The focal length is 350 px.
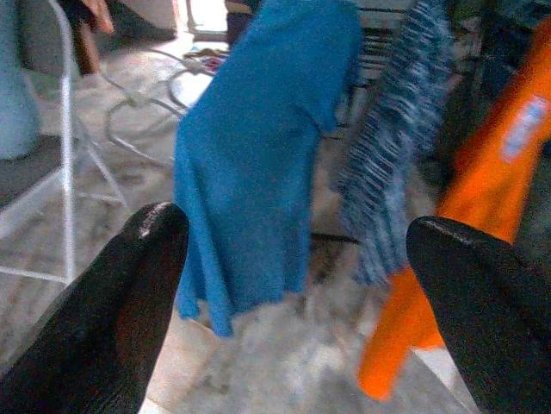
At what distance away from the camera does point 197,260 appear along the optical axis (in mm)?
527

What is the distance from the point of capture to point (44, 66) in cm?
69.5

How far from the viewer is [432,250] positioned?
3.55 inches

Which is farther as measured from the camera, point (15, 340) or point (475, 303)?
point (15, 340)

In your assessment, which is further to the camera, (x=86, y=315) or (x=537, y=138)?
(x=537, y=138)

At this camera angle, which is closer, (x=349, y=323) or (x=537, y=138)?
(x=537, y=138)

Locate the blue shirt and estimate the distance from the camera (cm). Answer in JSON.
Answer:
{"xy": [259, 147], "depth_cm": 49.1}

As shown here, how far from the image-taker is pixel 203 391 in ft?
2.52

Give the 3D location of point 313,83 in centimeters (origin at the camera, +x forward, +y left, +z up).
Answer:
(49.9, -4.9, 17.5)

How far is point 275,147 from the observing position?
0.51m

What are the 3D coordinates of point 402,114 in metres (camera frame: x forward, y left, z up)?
(0.380, -0.133, 0.100)

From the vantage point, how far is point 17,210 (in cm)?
65.7

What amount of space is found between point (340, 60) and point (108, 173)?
2.109 feet

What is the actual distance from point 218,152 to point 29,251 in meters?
0.90

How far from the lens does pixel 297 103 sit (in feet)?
1.64

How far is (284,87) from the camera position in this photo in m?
0.47

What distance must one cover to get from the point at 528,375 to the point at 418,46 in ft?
1.27

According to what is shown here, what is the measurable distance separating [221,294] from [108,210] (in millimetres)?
798
